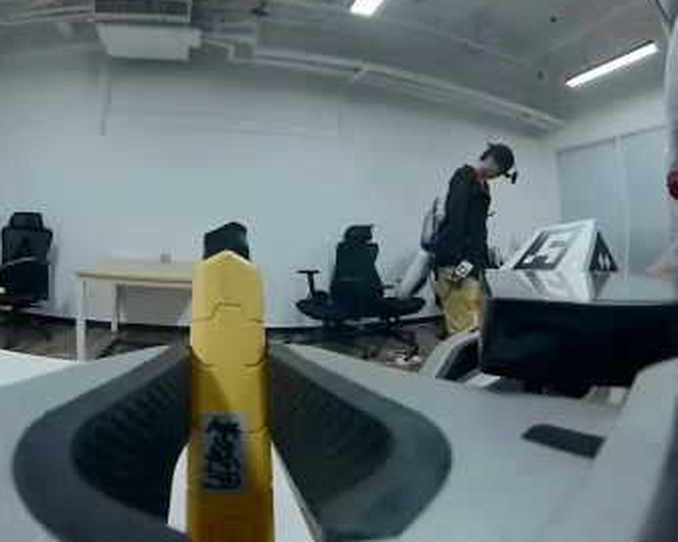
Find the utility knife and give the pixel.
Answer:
(229,350)

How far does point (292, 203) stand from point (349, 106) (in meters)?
1.353

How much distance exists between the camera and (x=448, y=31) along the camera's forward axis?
3.426 meters

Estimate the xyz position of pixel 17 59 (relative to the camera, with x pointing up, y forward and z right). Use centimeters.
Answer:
(217.3, 151.3, -328.7)

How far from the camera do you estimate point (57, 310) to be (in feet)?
7.325

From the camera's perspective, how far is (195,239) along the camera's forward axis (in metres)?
2.753

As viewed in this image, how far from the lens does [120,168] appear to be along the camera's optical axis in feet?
7.582

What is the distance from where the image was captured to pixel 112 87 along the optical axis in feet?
6.952

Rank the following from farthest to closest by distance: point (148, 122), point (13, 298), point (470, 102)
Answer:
point (470, 102) > point (148, 122) > point (13, 298)

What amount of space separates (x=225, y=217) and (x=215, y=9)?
2.085m

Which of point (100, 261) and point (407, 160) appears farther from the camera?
point (407, 160)

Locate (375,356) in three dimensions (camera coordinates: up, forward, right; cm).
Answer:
(-76.4, 289.5, 33.7)

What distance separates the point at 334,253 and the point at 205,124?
1.951 m

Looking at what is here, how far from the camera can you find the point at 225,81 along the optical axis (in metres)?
2.639

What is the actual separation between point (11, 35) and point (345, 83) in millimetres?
3971

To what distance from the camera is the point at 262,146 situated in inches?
114.60

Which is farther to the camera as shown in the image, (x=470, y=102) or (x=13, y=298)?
(x=470, y=102)

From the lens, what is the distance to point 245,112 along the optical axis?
2784 mm
